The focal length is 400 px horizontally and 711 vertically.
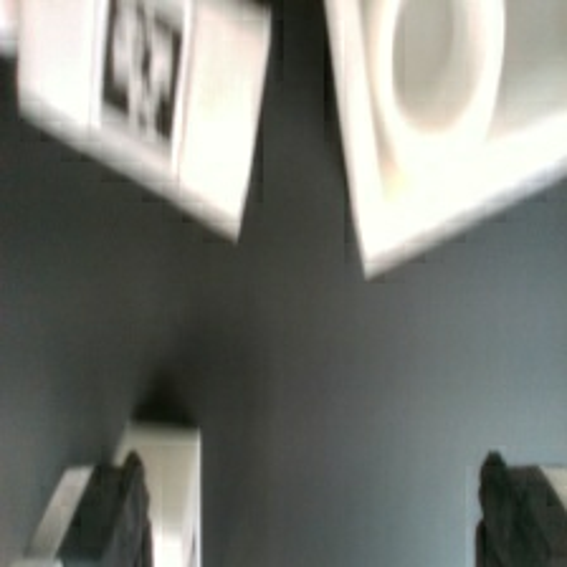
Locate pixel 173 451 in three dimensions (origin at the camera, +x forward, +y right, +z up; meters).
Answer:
(0.160, -0.045, -0.039)

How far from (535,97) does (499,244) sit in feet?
0.103

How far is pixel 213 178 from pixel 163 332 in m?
0.061

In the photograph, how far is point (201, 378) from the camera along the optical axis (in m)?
0.162

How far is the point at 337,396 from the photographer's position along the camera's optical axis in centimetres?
16.2

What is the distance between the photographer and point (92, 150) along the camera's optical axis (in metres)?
0.142

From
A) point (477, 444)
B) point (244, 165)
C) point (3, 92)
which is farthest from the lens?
point (477, 444)

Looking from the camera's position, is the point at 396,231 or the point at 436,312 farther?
the point at 436,312

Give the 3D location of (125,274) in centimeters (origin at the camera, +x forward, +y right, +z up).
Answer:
(15.3, -6.2, 0.1)

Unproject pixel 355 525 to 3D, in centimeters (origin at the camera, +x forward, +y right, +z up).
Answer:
(17.6, 3.0, -6.1)

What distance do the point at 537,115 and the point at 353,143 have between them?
62mm

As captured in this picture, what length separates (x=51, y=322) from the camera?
15.8 cm

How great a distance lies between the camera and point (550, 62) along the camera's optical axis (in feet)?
0.418

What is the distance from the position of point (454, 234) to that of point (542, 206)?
0.031 m

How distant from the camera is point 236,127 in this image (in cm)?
10.9

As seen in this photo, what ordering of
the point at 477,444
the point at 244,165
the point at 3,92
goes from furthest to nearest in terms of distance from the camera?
1. the point at 477,444
2. the point at 3,92
3. the point at 244,165

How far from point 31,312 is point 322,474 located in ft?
0.403

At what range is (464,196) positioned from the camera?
11.1 centimetres

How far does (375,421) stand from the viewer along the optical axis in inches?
6.47

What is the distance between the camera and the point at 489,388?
0.522ft

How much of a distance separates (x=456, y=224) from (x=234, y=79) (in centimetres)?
8.7

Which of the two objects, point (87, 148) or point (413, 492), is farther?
point (413, 492)
